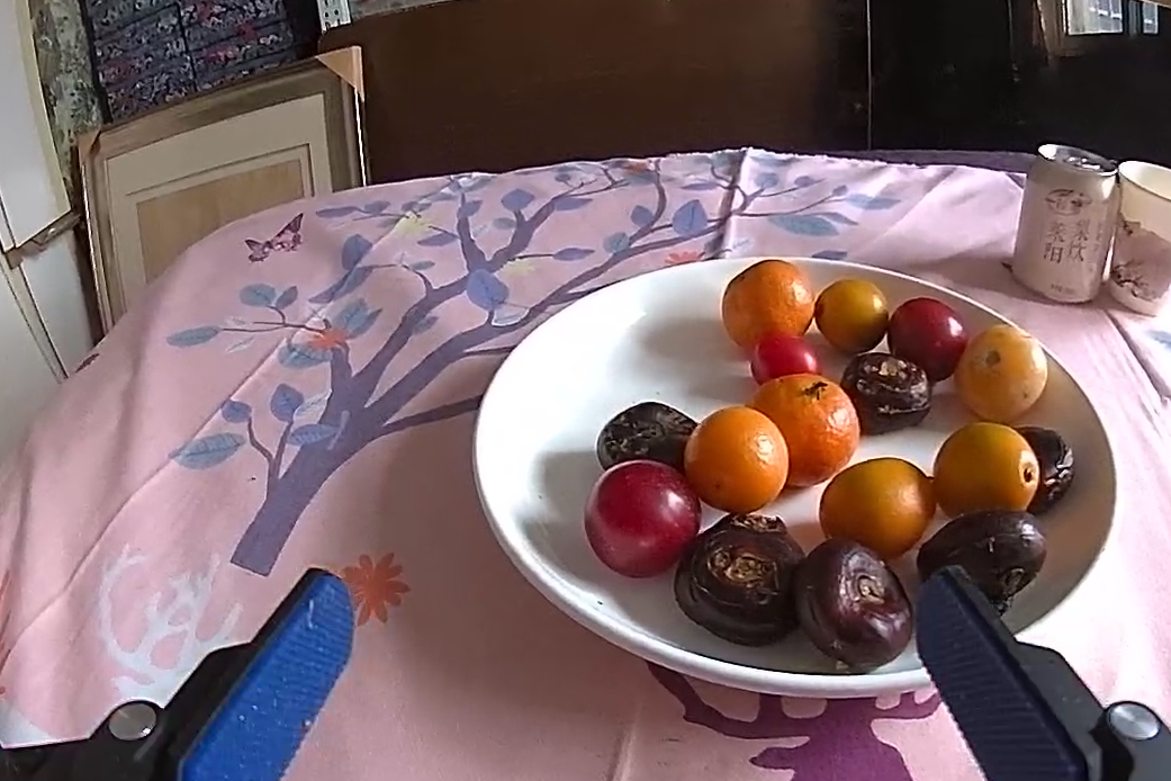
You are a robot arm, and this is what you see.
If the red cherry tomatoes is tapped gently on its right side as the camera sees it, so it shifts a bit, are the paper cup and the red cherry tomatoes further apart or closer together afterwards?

further apart

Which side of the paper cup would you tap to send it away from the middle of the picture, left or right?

left

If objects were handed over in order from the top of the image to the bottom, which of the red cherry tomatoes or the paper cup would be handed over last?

the red cherry tomatoes

